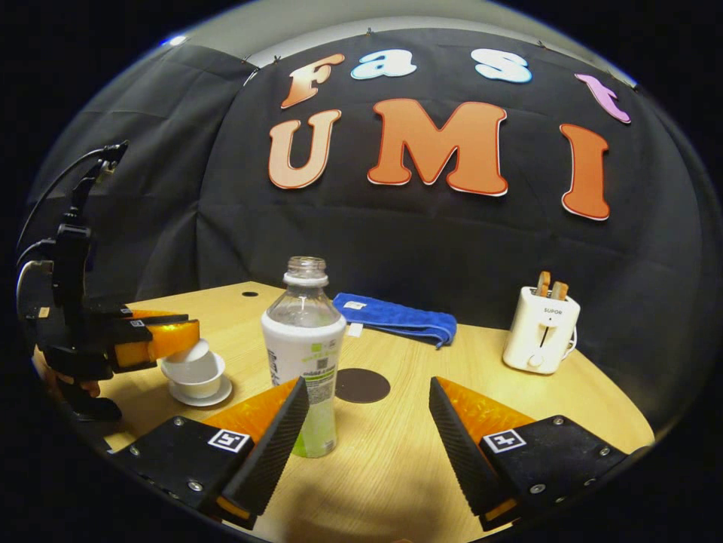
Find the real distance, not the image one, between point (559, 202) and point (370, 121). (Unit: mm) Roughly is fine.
approximately 551 mm
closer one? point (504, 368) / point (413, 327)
point (504, 368)
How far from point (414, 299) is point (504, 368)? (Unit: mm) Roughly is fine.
approximately 312 mm
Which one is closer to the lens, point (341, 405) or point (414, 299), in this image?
point (341, 405)
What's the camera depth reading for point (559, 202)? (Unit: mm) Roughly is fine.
approximately 395 mm
